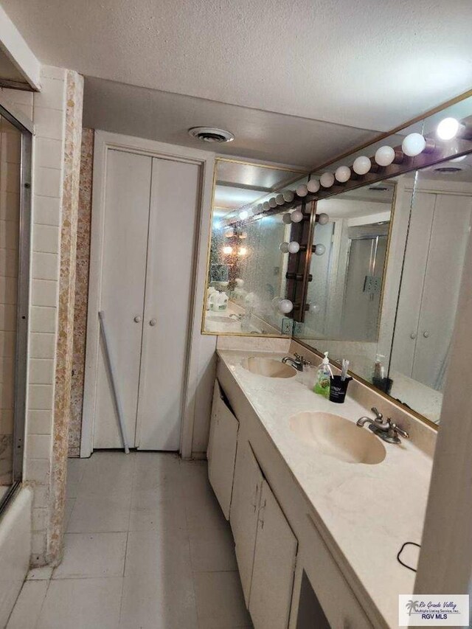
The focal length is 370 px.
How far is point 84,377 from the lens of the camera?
2447 mm

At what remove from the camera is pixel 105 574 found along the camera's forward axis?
166cm

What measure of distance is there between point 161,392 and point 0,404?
1.17 metres

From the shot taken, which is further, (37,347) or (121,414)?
(121,414)

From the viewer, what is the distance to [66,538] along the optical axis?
183 centimetres

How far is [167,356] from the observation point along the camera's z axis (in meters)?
2.61

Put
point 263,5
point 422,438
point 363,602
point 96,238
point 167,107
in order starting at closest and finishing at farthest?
point 363,602 < point 263,5 < point 422,438 < point 167,107 < point 96,238

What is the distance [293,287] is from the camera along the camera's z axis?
2.63 metres

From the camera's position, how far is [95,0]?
3.45 ft

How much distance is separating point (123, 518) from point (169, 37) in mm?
2192

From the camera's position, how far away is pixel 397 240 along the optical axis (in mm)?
1650

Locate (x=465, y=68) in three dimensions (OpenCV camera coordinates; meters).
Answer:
(0.74, -0.79, 1.19)

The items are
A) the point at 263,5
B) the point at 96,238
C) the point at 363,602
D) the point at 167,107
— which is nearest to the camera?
the point at 363,602

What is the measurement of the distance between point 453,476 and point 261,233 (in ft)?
7.74

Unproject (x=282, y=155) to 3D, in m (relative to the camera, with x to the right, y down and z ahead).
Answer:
(0.29, -1.00, 2.33)

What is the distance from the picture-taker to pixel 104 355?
2.51 metres

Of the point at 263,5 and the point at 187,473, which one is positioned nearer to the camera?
the point at 263,5

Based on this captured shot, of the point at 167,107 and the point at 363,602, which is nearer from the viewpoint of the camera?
the point at 363,602

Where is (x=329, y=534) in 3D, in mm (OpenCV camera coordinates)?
(224, 528, 886)

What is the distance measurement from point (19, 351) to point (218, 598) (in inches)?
53.3

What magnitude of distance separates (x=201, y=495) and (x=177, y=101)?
7.05ft

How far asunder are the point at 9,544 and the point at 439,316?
1.83 metres

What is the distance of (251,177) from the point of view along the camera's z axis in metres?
2.57
